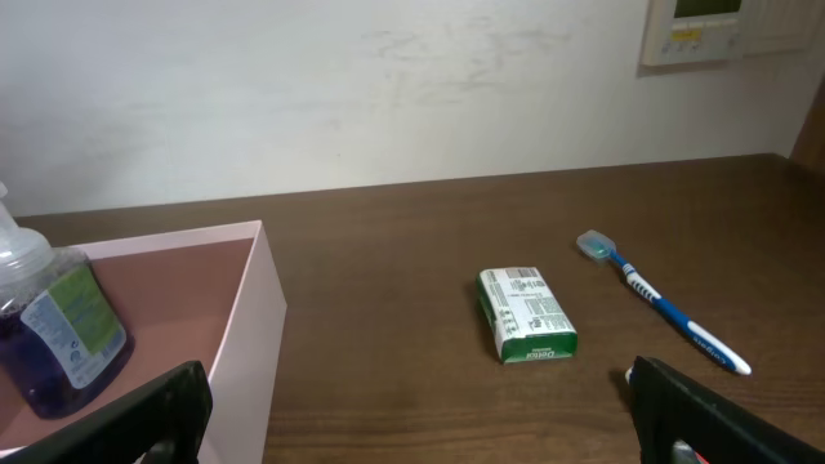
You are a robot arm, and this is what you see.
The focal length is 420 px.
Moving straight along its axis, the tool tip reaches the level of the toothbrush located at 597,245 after 30.6 centimeters.
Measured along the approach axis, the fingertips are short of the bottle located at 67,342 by 15.7 centimeters.
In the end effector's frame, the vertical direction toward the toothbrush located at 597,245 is down.
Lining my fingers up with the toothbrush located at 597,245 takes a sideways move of 18.8 centimeters right.
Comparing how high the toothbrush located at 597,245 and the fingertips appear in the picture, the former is higher.
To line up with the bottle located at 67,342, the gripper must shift left.
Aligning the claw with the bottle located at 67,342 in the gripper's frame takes 24.0 centimeters left and 12.0 centimeters down.
